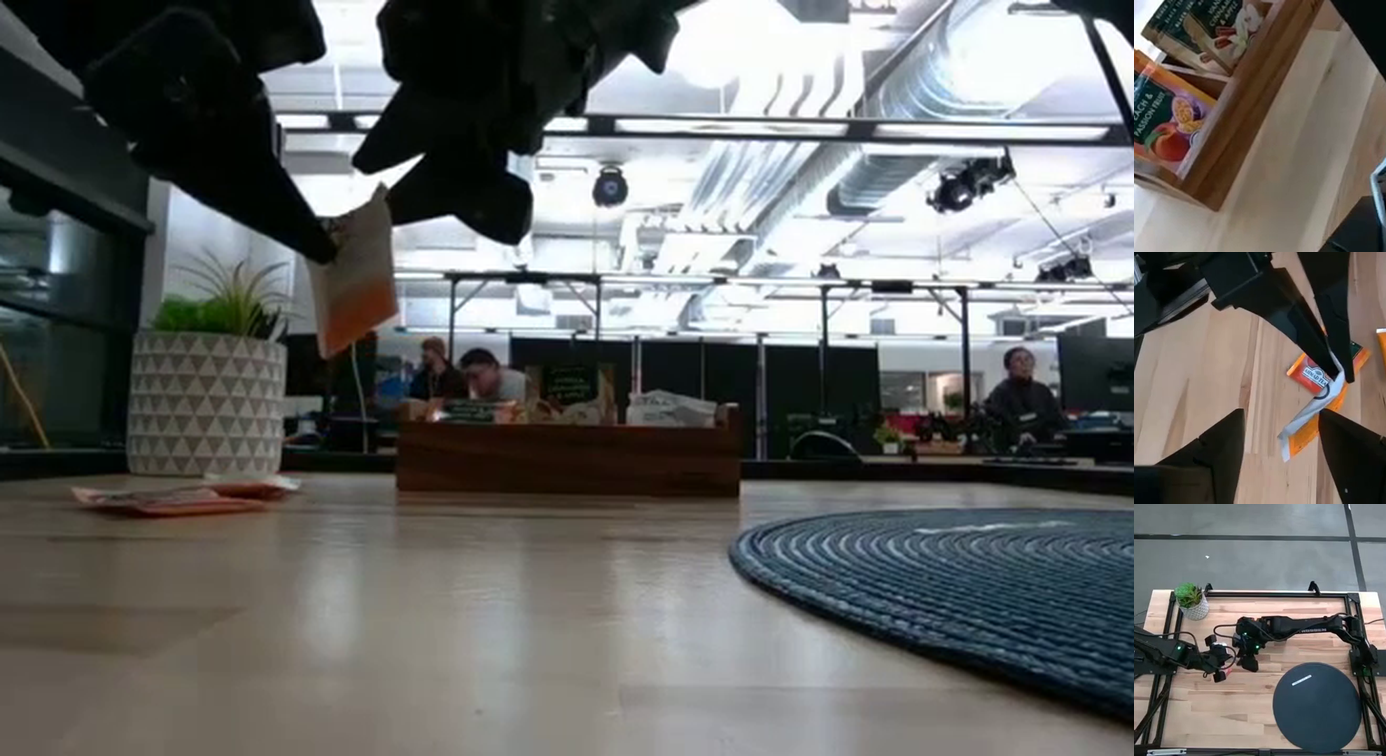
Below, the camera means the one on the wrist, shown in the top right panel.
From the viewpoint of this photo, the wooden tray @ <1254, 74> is 0.289m away.
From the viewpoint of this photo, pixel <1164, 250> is 0.277m away.
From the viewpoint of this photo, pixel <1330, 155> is 0.267m away.
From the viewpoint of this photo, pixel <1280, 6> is 0.304m away.
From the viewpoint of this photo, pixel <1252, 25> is 0.296m away.
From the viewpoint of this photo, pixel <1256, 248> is 0.251m away.
